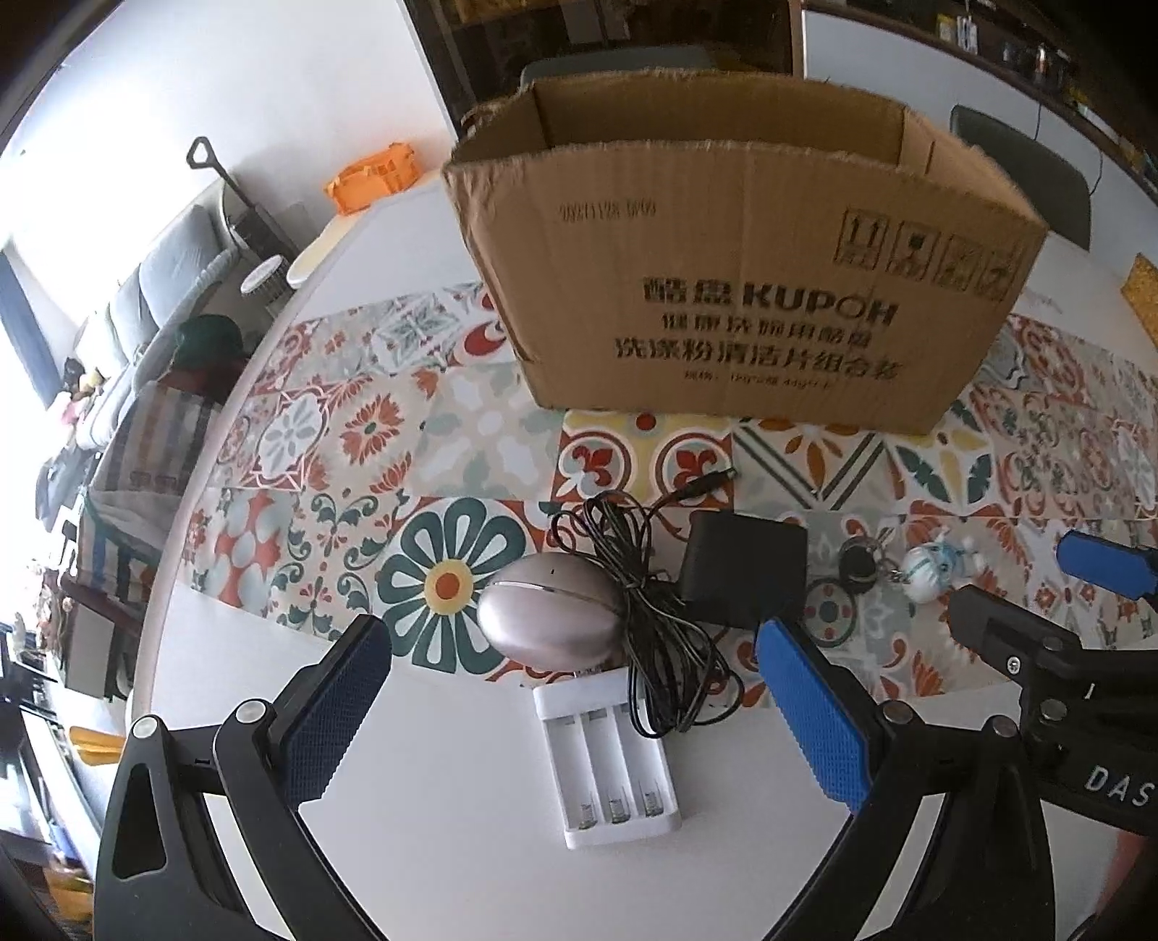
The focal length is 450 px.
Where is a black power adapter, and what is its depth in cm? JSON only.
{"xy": [745, 567], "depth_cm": 16.2}
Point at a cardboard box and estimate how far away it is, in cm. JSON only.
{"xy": [717, 243], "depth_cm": 12.9}
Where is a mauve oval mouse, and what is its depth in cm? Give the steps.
Location: (552, 609)
Edges: (478, 605), (622, 616)
Size in the image = √((622 − 478)² + (616 − 605)²) = 144 px
Physical size ≈ 5.9 cm
Distance from the camera = focal length × physical size ÷ size in the image = 450 × 5.9 ÷ 144 = 18.4 cm
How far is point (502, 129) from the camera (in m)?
0.16
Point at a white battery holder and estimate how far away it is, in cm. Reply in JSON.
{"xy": [613, 779], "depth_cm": 15.4}
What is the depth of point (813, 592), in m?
0.18
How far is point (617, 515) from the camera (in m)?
0.18
